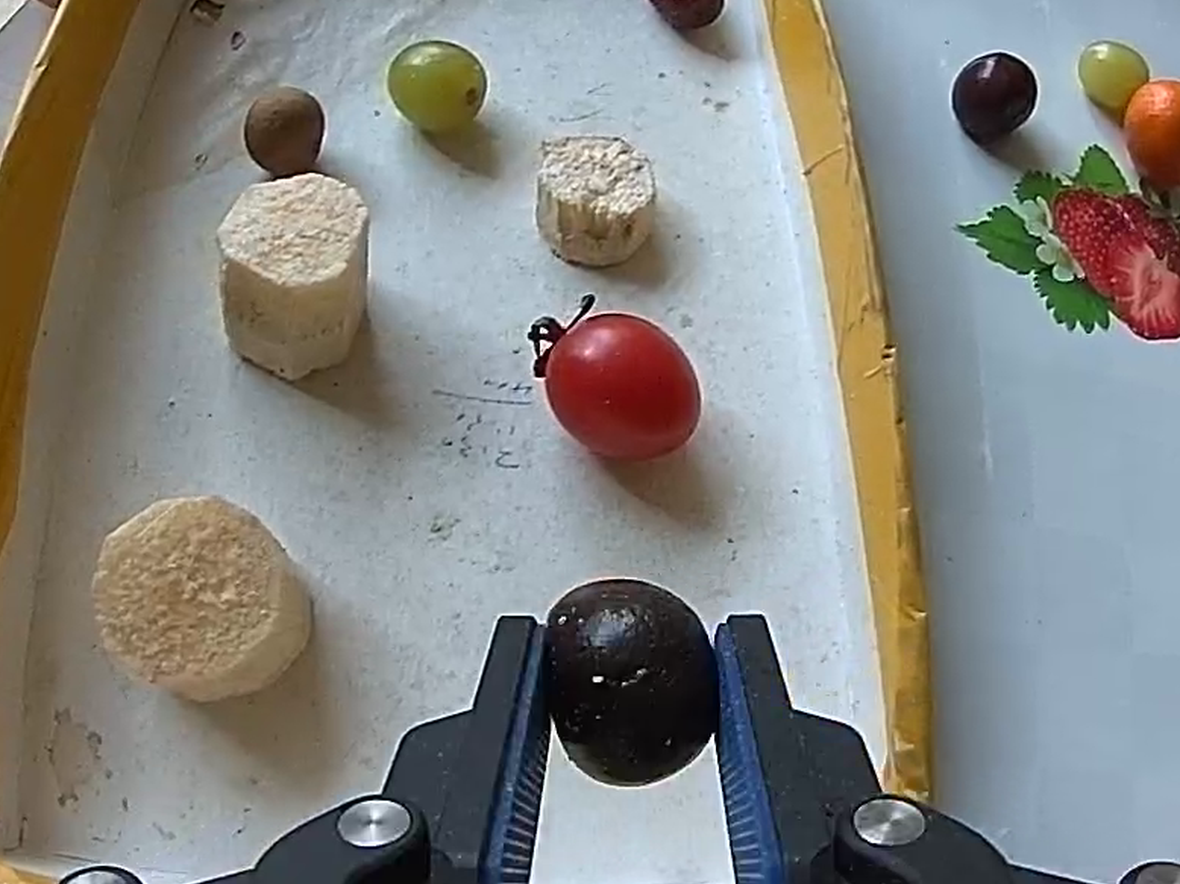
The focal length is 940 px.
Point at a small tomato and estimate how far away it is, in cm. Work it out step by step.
Pixel: (619, 390)
Edges: (580, 306), (658, 458)
Size in the image = √((658 − 580)² + (458 − 306)²) = 171 px
True size ≈ 3.6 cm
Depth = focal length × true size ÷ size in the image = 940 × 3.6 ÷ 171 = 19.8 cm
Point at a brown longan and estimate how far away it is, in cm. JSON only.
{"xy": [282, 129], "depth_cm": 21.4}
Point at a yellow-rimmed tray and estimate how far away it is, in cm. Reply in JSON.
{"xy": [865, 260], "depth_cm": 19.8}
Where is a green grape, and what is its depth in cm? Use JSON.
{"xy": [1109, 76], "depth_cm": 28.1}
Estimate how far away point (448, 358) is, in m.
0.21
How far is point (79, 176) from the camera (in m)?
0.20
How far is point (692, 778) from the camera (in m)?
0.18
